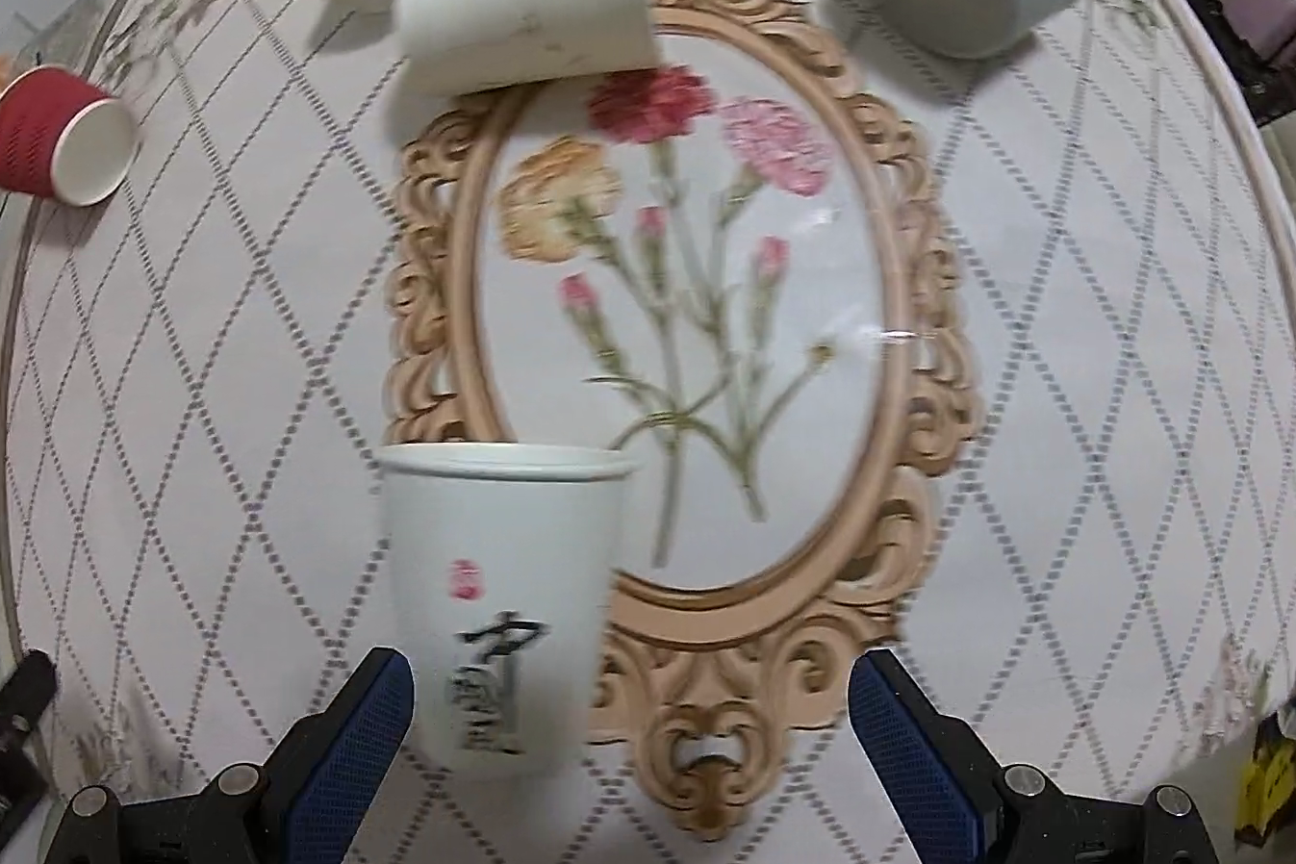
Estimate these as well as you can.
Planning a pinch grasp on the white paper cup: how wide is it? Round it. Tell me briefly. The white paper cup measures 2 in across.
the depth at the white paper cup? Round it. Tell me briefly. The z-distance from the camera to the white paper cup is 5 in.
